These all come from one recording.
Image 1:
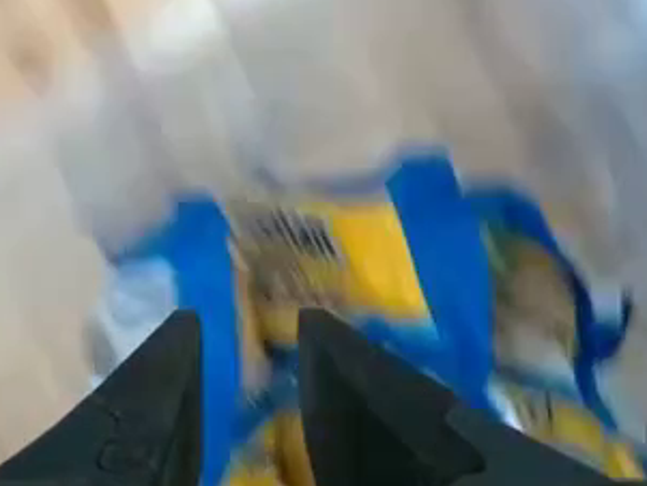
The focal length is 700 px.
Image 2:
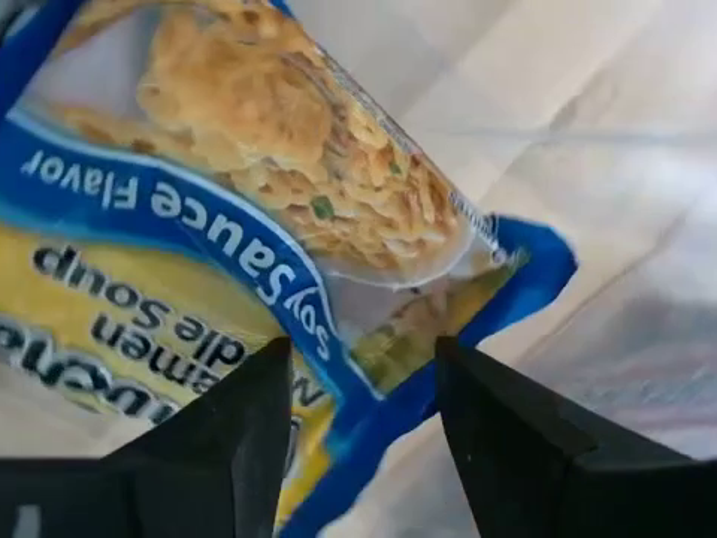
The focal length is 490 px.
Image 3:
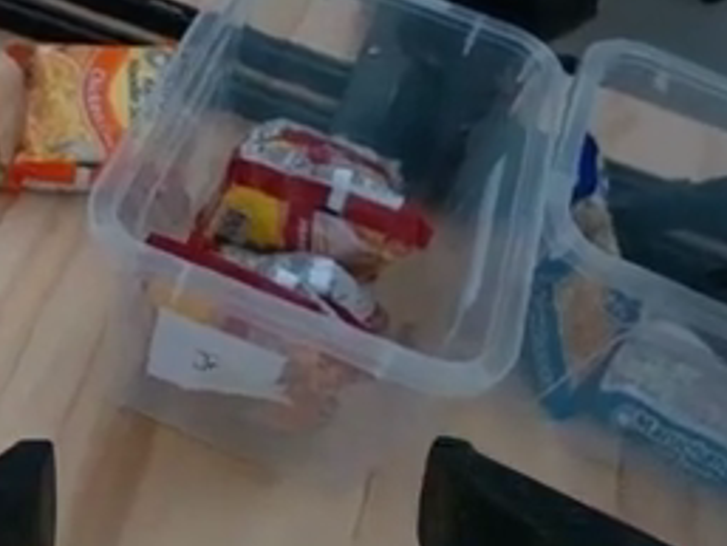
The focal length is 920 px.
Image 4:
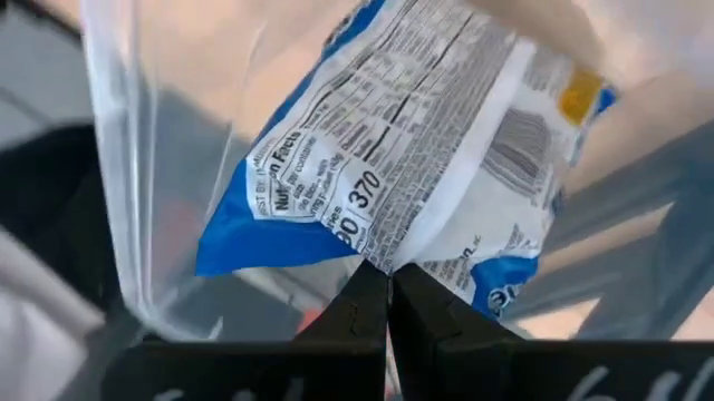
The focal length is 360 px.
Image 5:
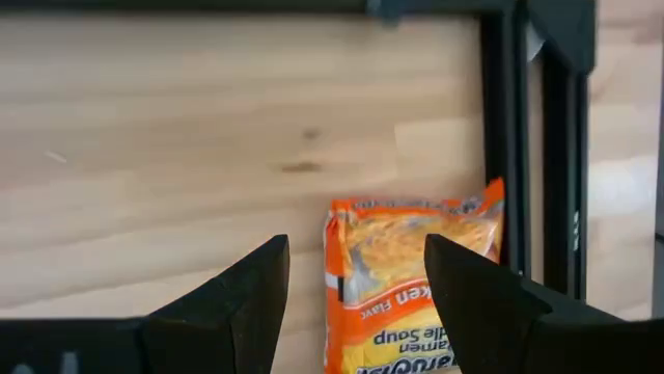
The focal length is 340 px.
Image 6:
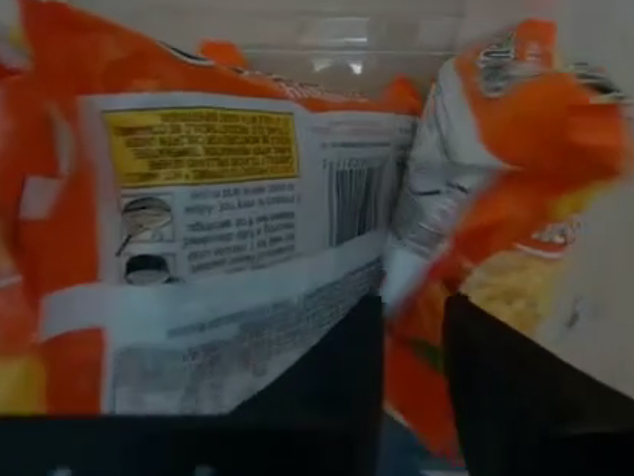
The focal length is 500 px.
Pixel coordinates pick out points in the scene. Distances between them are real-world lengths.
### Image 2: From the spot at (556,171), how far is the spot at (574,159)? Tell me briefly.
Roughly 1 cm.

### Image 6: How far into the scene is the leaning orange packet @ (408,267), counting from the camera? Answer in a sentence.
It's 13 cm away.

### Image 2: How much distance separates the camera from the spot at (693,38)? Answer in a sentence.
The camera is 19 cm from the spot at (693,38).

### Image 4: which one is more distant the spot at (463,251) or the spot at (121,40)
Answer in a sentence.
The spot at (121,40) sits farther back.

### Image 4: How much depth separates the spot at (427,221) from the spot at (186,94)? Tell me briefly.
Something like 18 cm.

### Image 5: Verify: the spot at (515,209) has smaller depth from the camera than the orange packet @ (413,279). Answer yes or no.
No

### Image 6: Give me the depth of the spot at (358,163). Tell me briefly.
Approximately 13 cm.

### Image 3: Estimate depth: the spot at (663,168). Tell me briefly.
About 73 cm.

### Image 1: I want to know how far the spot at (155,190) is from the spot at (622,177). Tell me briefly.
Close to 18 cm.

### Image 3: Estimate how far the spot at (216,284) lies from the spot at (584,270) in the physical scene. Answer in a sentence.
It's about 18 cm.

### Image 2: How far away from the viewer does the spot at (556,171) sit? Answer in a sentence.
The camera is 19 cm from the spot at (556,171).

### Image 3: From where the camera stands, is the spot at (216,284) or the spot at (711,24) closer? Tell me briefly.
The spot at (216,284).

